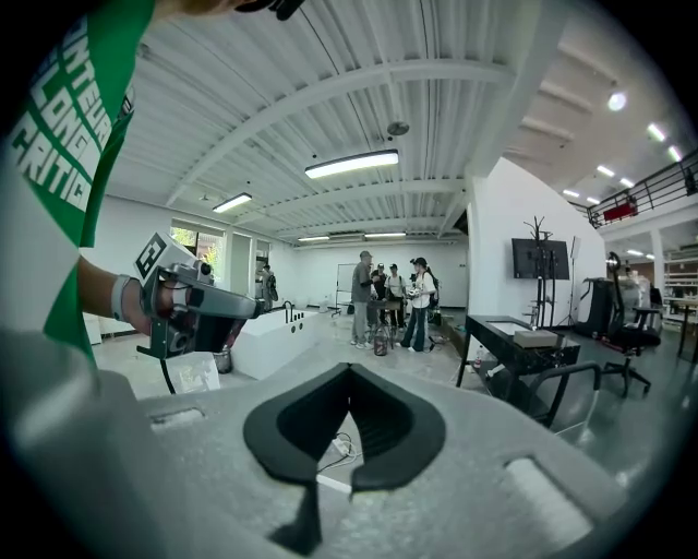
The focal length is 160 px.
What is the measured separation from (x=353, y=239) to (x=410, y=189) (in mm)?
2590

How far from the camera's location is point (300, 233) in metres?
4.788

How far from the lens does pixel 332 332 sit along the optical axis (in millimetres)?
3493

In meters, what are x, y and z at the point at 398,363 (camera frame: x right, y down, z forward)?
(0.656, 1.162, 2.179)

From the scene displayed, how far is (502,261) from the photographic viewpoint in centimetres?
194.3

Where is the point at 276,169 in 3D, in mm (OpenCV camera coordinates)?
(-1139, -1674, 2053)

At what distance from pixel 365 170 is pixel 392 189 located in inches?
21.05

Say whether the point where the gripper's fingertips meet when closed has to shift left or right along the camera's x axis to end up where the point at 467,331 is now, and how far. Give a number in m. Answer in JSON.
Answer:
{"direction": "right", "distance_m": 1.152}

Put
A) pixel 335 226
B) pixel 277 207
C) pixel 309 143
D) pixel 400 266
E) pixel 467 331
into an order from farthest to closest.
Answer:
pixel 400 266 → pixel 335 226 → pixel 277 207 → pixel 309 143 → pixel 467 331

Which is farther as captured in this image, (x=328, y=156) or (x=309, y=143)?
(x=328, y=156)

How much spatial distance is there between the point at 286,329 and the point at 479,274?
2578 mm

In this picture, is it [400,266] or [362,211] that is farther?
[400,266]

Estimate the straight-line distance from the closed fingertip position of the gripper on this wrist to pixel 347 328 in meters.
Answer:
3.904

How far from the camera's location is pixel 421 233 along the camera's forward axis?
4.684 meters

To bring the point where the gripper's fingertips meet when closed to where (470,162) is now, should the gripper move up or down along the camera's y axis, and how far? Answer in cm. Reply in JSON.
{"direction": "up", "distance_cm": 168.3}

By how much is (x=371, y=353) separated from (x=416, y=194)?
2953mm

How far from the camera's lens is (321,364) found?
2.011 metres

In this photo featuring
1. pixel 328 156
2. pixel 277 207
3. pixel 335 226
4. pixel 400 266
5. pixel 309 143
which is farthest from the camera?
pixel 400 266

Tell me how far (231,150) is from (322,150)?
1.186 meters

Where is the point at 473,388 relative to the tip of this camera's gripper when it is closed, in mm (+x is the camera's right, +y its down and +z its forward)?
(1371, 1145, 1310)

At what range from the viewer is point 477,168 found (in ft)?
5.071

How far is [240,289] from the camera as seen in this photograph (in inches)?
172.25

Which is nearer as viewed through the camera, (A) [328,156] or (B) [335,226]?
(A) [328,156]

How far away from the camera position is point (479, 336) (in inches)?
44.09

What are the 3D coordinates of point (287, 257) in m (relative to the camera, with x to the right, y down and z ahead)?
(-2.268, -0.859, 5.457)

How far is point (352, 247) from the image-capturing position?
5038 mm

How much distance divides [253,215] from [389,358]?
416.0 cm
